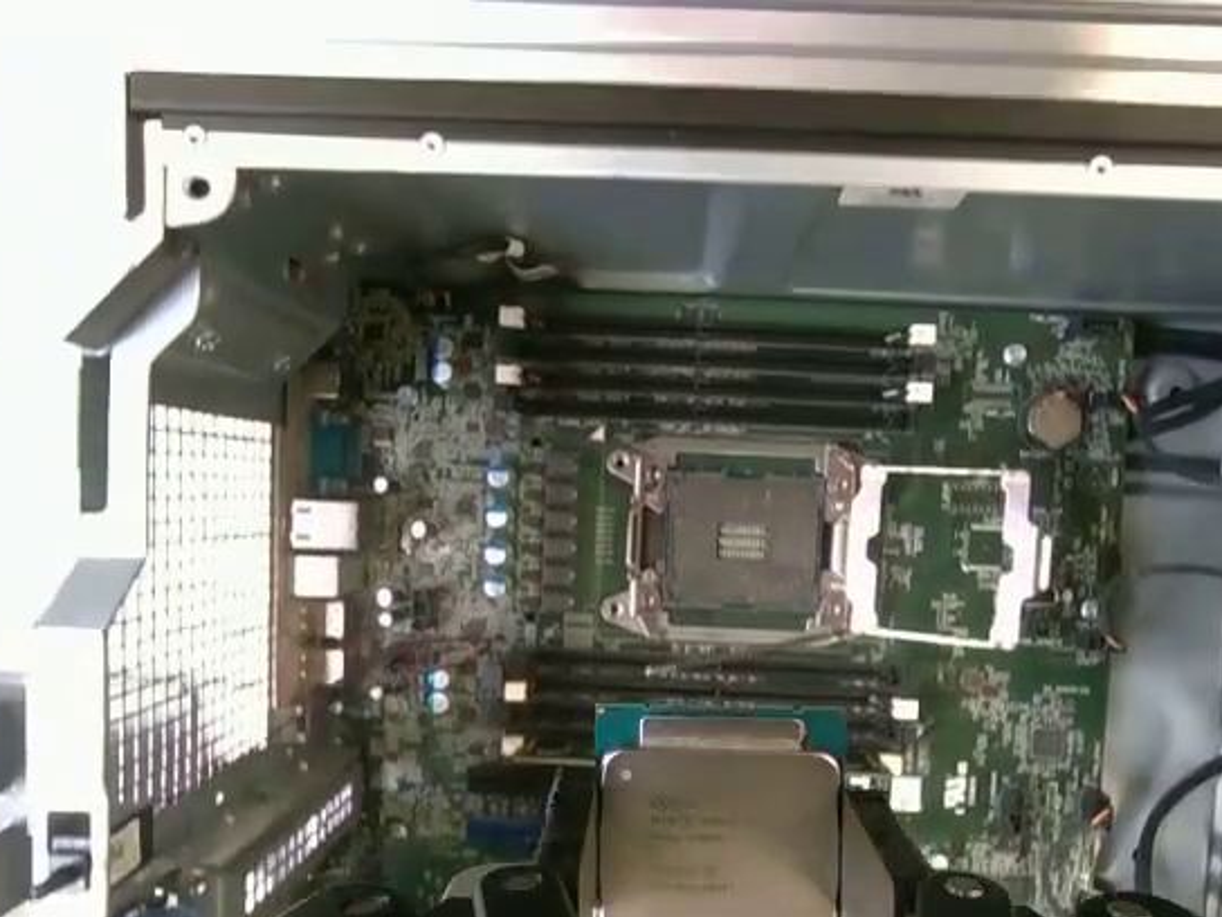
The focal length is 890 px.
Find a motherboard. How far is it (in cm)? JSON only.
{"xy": [731, 504], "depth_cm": 33.4}
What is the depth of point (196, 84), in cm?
18.2
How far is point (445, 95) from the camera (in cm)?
18.2
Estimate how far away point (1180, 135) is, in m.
0.179
